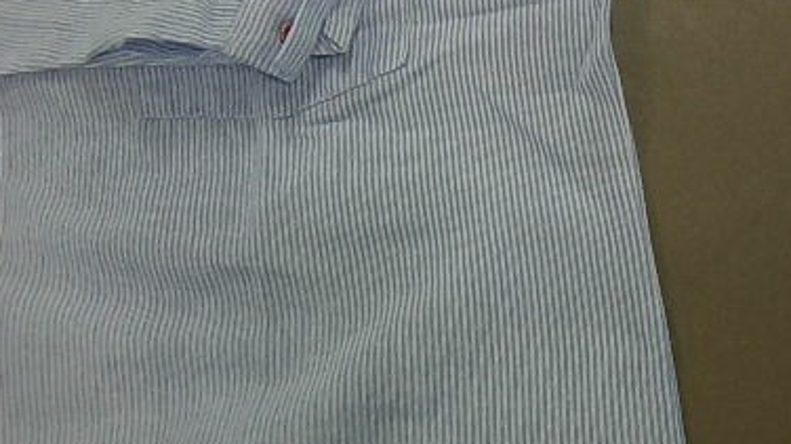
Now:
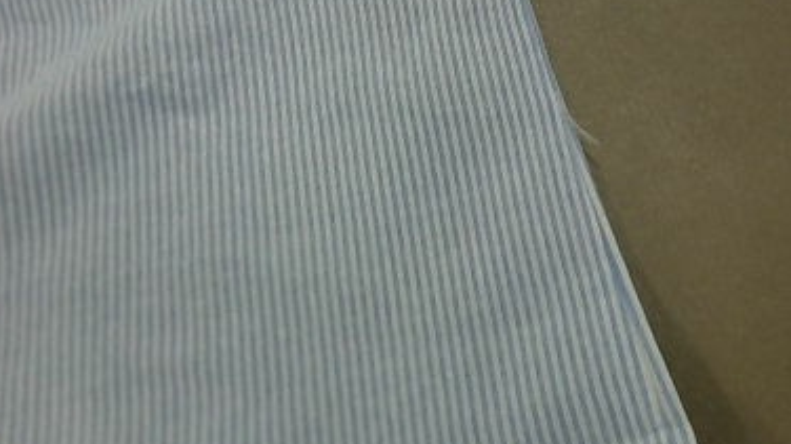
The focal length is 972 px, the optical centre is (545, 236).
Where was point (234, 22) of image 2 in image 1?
[451, 349]
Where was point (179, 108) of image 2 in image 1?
[408, 421]
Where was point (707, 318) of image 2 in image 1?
out of view
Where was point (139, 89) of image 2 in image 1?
[380, 400]
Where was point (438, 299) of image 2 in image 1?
out of view
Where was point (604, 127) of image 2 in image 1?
out of view
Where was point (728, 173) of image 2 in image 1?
out of view
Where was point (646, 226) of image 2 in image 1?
out of view
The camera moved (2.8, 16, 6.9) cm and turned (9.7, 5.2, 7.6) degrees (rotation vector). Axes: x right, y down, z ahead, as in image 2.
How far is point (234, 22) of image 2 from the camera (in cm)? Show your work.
Match in image 1: (451, 349)
Lens distortion: small
Corrected for the turn = (451, 349) rotated by (-9.7, -5.2, -7.6) degrees = (384, 541)
Parallax in y = 541 - 22 = 519 px
Pixels from centre = 541 - 236 = 305 px
Depth = (focal length * move down - pixels from centre * move ahead) / parallax = (972 * 16 - 305 * 6.9) / 519 = (15552 - 2104.5) / 519 = 13447.5 / 519 = 25.9 cm
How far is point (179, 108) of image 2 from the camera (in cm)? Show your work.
Match in image 1: (408, 421)
Lens distortion: small
Corrected for the turn = (408, 421) rotated by (-9.7, -5.2, -7.6) degrees = (346, 627)
Parallax in y = 627 - 108 = 519 px
Pixels from centre = 627 - 236 = 391 px
Depth = (focal length * move down - pixels from centre * move ahead) / parallax = (972 * 16 - 391 * 6.9) / 519 = (15552 - 2697.9) / 519 = 12854.1 / 519 = 24.8 cm
